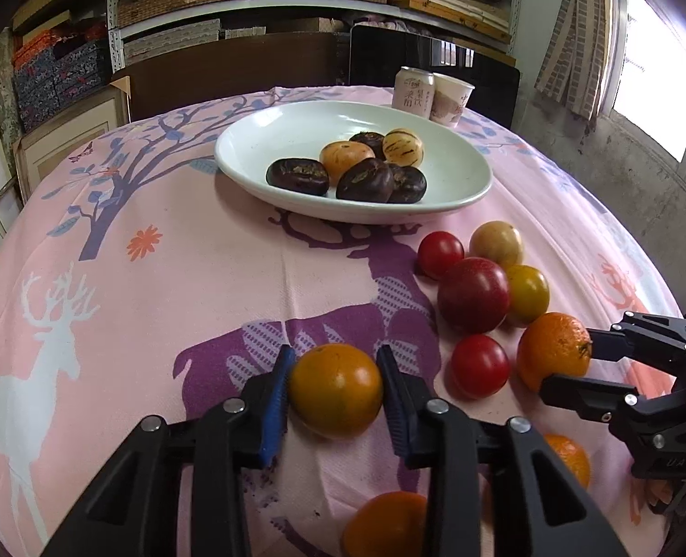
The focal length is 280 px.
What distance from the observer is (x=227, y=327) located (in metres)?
0.135

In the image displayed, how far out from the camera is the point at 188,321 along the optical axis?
5.30 inches

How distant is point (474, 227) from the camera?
213 mm

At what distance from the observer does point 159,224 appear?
0.183 meters

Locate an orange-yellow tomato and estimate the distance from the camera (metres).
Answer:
(335, 397), 0.089 metres

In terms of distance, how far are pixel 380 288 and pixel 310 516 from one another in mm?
125

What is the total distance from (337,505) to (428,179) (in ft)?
0.846

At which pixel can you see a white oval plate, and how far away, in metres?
(257, 144), 0.253 metres

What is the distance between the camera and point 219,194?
8.28 inches

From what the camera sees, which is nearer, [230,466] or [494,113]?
[230,466]

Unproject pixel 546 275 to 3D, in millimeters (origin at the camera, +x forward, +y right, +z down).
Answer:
(185, 167, -4)

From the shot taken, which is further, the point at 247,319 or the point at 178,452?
the point at 247,319

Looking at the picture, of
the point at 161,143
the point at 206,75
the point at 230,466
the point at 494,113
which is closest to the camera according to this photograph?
the point at 230,466

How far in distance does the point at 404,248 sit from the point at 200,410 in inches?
6.13

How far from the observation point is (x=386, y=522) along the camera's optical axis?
0.063 meters

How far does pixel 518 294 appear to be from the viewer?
0.135 metres

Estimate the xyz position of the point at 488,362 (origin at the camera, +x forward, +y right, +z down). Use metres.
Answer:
(0.111, 0.066, 0.038)

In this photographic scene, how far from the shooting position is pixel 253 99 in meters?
0.401

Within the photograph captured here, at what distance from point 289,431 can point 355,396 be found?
0.133 feet
